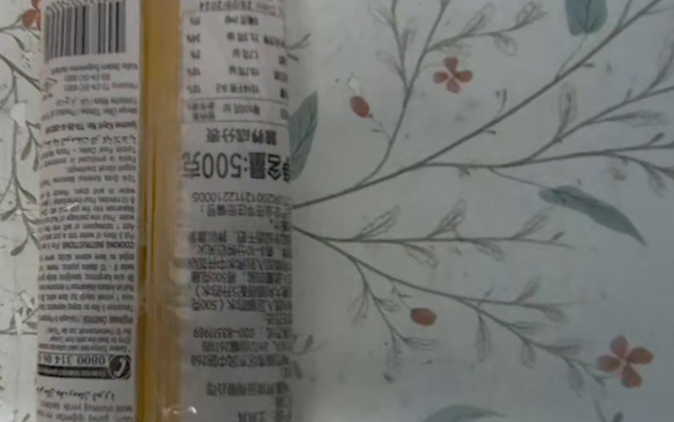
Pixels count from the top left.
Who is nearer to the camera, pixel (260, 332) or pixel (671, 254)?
Pixel (260, 332)
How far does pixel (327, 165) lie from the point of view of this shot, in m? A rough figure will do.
0.19m
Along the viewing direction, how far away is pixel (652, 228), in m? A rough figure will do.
0.21m
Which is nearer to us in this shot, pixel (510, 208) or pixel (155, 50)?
Pixel (155, 50)
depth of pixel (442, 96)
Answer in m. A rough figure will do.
0.21m
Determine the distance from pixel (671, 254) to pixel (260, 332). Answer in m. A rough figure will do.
0.14m
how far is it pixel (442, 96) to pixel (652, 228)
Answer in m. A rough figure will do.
0.08m
